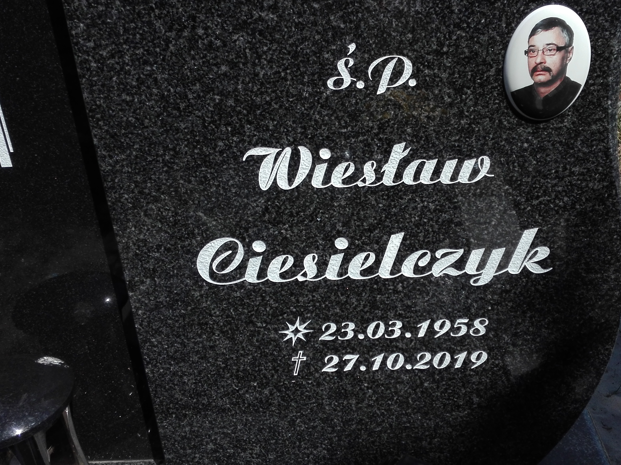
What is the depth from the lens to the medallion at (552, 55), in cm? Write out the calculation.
Edges: (548, 4), (547, 119)
Actual size parallel to the image plane ≈ 12.2 cm
Size in the image = √((548 - 547)² + (119 - 4)²) = 115 px
Focal length ≈ 590 px
Distance from the camera = focal length × actual size / size in the image = 590 × 12.2 / 115 = 62.6 cm
